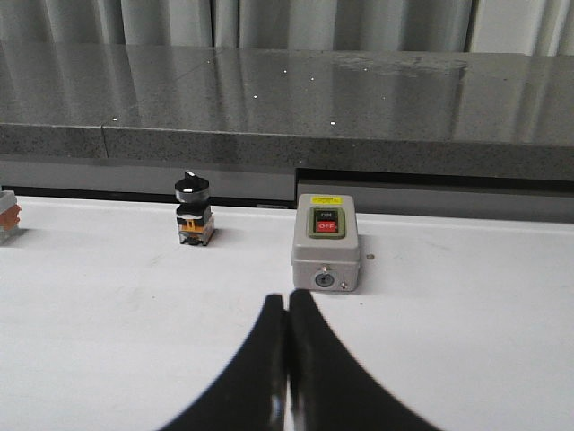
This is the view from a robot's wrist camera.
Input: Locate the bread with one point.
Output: not in this picture
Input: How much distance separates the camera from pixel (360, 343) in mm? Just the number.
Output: 347
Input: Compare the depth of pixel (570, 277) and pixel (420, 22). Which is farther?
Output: pixel (420, 22)
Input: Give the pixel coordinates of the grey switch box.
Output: (327, 239)
